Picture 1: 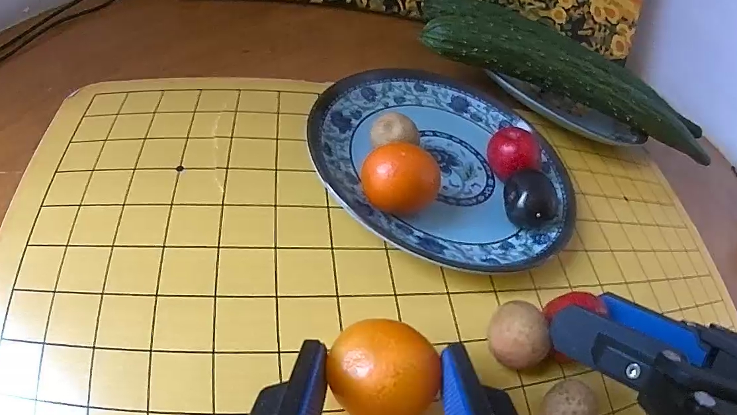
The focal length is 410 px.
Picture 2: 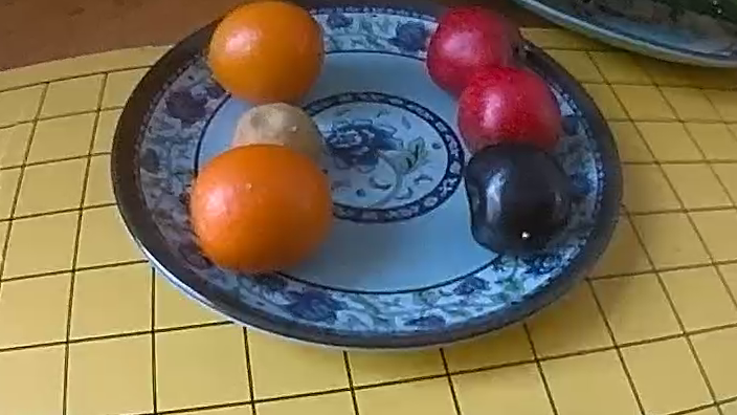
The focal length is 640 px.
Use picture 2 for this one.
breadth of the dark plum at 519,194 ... 28 millimeters
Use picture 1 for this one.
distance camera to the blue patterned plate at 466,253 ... 174 millimeters
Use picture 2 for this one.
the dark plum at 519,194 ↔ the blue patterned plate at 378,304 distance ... 44 millimeters
